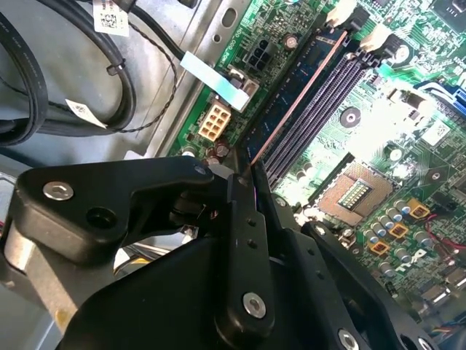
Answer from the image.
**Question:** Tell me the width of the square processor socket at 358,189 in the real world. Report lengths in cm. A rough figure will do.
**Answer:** about 4 cm

